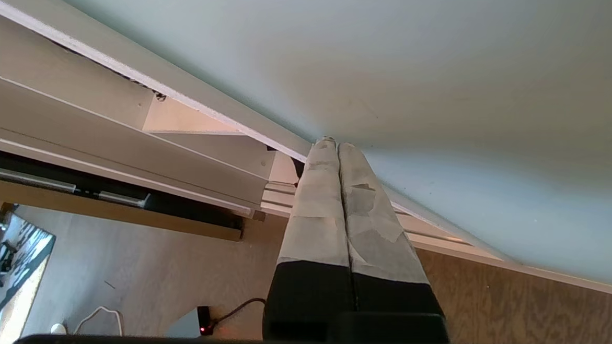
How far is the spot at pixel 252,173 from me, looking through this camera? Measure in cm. 111.8 centimeters
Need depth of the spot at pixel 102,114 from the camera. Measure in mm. 768 millimeters
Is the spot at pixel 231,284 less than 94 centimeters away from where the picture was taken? no
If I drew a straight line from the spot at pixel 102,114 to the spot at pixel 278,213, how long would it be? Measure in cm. 60.6 centimeters
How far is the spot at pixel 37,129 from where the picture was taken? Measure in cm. 69.0 centimeters
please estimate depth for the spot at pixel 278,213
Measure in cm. 115.7 centimeters
